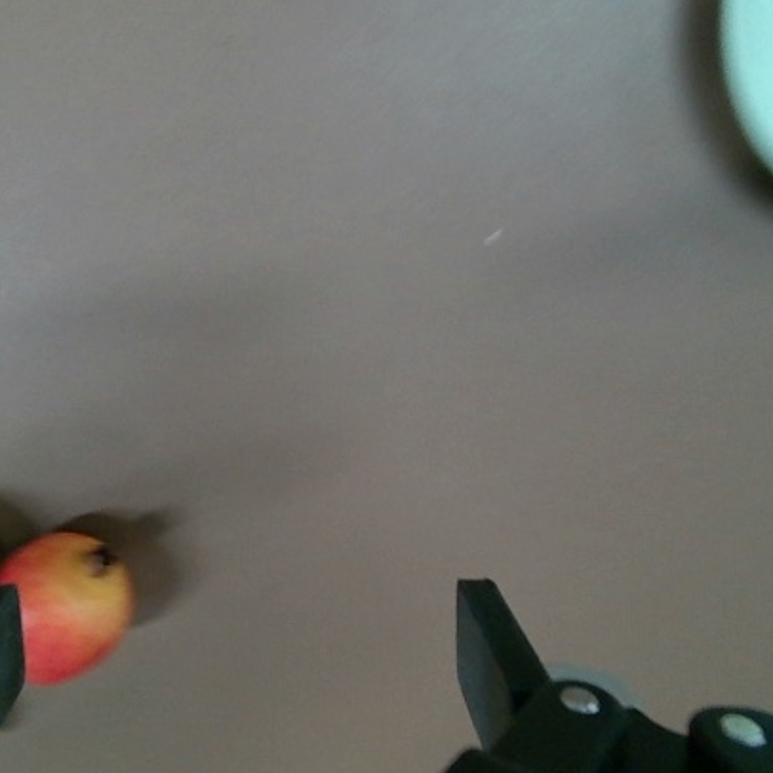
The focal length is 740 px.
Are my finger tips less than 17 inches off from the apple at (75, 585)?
Yes
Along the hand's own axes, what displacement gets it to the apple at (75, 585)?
3.9 inches to the left, then 3.9 inches down, then 8.2 inches forward
